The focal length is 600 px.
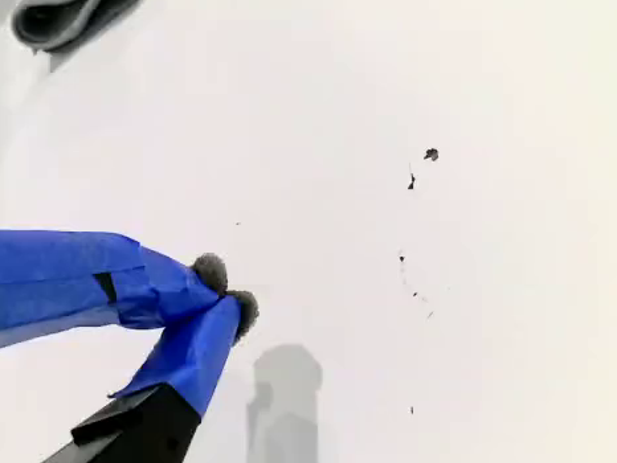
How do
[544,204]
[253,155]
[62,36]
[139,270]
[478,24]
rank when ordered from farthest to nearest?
[62,36], [253,155], [478,24], [544,204], [139,270]

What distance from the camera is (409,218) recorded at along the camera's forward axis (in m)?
0.152

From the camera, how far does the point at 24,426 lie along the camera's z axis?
0.711 ft

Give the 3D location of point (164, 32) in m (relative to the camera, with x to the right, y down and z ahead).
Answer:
(-0.066, -0.091, 0.272)

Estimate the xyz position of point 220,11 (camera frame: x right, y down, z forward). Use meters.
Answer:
(-0.037, -0.092, 0.250)

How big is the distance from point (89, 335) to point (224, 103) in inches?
3.89

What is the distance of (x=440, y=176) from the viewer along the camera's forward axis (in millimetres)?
152

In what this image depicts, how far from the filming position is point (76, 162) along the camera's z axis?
0.910ft

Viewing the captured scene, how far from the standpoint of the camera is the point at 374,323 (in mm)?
147

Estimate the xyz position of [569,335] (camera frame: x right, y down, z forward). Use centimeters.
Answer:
(5.1, 2.0, 12.0)

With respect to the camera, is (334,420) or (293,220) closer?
(334,420)

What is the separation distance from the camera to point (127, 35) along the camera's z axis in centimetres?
29.6

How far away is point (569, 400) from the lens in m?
0.115

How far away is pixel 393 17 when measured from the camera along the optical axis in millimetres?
184

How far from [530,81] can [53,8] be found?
0.288m

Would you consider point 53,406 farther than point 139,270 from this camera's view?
Yes

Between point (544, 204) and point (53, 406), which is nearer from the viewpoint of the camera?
point (544, 204)

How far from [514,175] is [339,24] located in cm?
8.9

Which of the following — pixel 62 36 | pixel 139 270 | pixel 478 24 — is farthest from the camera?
pixel 62 36

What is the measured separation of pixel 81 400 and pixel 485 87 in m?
0.162

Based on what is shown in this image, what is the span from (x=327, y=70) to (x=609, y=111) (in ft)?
0.290

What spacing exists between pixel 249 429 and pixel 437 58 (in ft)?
0.368

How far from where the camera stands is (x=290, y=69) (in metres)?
0.205
